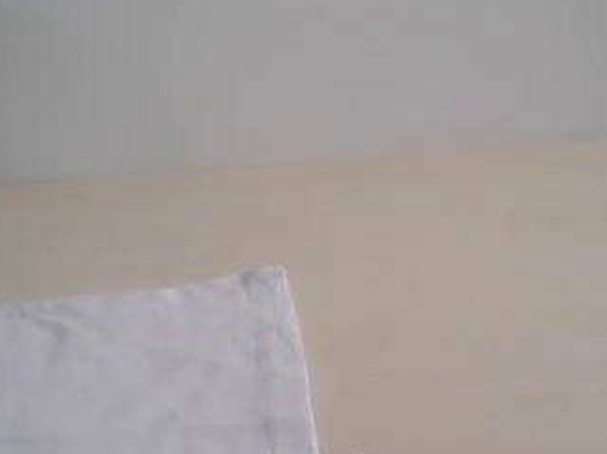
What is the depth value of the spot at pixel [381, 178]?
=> 26.3 inches
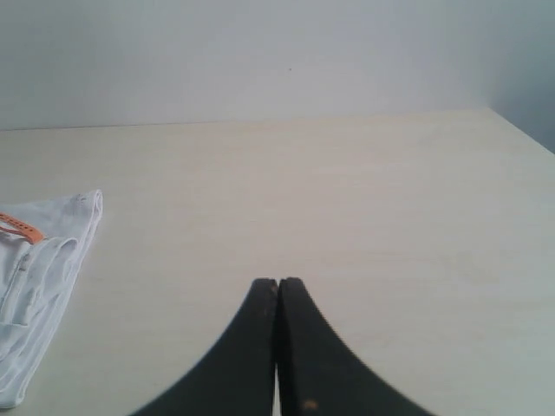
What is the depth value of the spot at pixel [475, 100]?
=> 27.4 inches
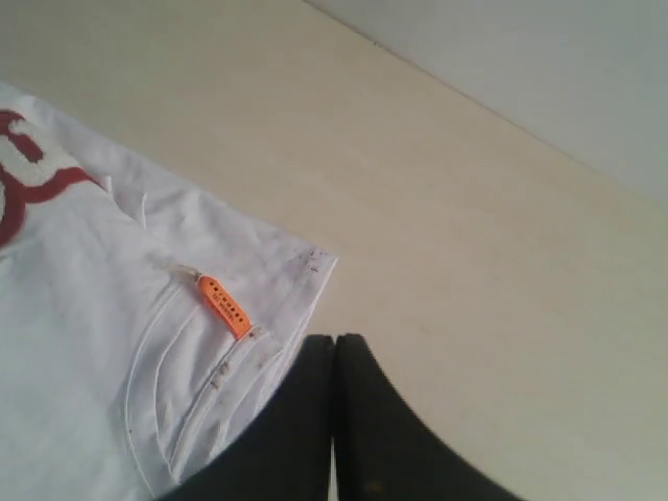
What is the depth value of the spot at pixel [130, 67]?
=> 17.2 inches
